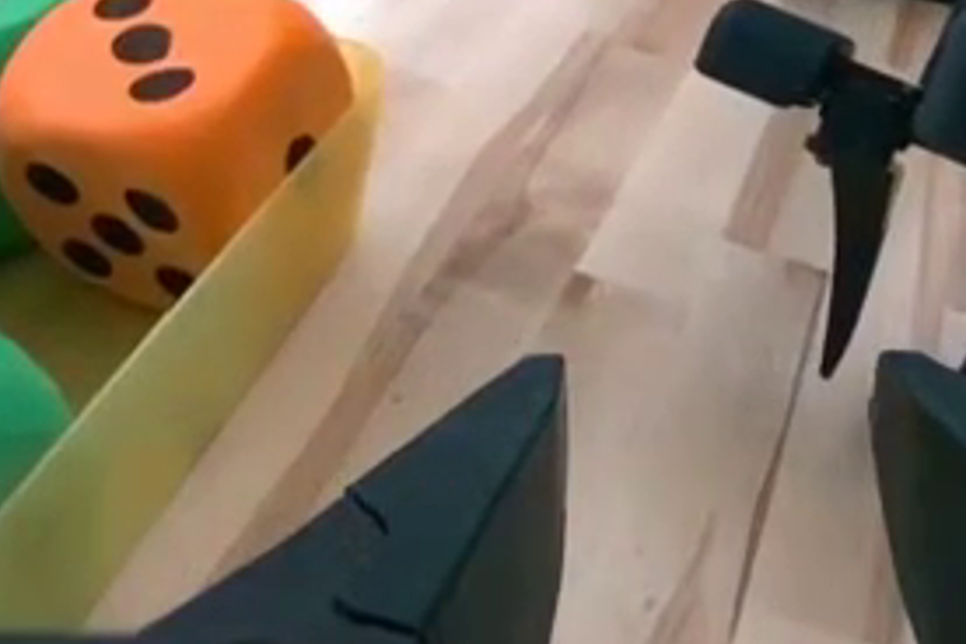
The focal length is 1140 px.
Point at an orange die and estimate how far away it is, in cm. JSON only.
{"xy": [176, 82], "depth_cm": 31.5}
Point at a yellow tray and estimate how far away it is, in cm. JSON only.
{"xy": [152, 372], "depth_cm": 27.2}
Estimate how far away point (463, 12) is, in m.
0.560
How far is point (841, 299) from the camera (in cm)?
35.9
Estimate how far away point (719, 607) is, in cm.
30.3
